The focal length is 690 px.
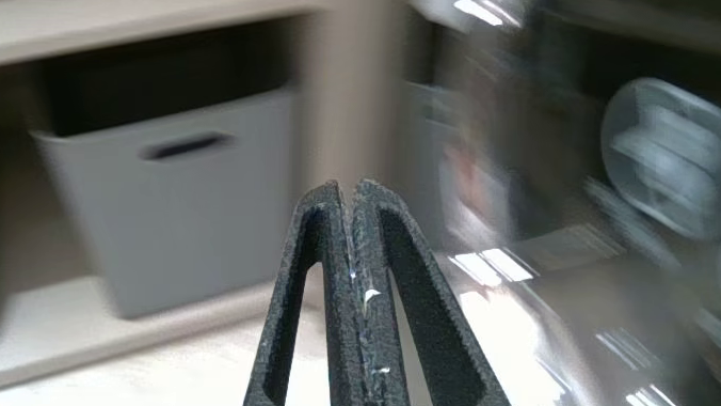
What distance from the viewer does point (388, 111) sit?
61.7 cm

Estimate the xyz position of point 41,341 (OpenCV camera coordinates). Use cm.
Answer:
(-38.0, 16.3, 77.7)

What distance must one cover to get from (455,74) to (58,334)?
606 mm

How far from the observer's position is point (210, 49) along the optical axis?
2.843 ft

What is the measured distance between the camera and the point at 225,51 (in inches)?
34.49

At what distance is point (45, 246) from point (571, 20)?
2.424ft

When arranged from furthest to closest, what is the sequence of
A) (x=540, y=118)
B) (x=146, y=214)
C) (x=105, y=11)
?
(x=146, y=214)
(x=105, y=11)
(x=540, y=118)

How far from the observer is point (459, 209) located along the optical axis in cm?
44.4

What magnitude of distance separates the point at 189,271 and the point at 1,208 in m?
0.32

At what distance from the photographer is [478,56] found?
39.2 centimetres

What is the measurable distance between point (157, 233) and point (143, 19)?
0.817 ft

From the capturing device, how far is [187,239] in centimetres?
72.8

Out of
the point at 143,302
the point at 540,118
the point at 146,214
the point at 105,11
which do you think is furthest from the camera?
the point at 143,302

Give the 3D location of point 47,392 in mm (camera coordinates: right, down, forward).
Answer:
(-371, 223, 773)

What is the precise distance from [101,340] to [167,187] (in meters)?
0.25

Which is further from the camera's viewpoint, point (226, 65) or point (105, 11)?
point (226, 65)

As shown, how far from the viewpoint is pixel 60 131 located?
2.123 ft

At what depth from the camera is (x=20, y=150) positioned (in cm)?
96.3

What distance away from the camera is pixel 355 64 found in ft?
1.91

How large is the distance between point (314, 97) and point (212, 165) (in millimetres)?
118

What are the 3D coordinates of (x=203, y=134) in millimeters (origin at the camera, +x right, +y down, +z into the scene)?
(-149, -64, 632)
